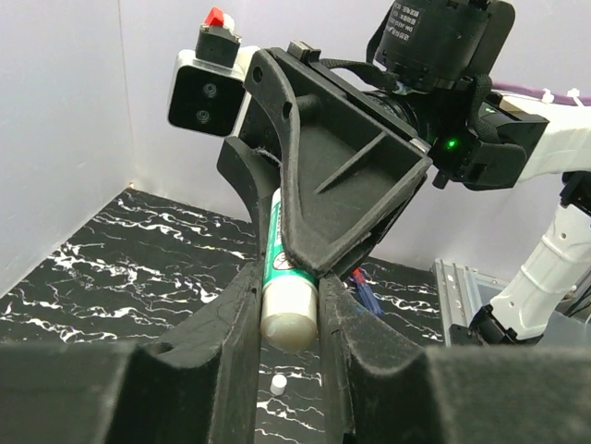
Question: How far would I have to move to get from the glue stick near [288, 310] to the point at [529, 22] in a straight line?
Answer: I get 70.7 cm.

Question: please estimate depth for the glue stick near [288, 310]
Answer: I'd say 11.5 cm.

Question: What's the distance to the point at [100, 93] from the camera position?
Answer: Somewhere near 73.9 cm.

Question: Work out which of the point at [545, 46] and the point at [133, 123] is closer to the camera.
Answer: The nearer one is the point at [545, 46].

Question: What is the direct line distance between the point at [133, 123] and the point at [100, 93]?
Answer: ~12.2 cm

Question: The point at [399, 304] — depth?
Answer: Approximately 76.0 cm.

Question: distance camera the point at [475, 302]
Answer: It's about 80.2 cm away.

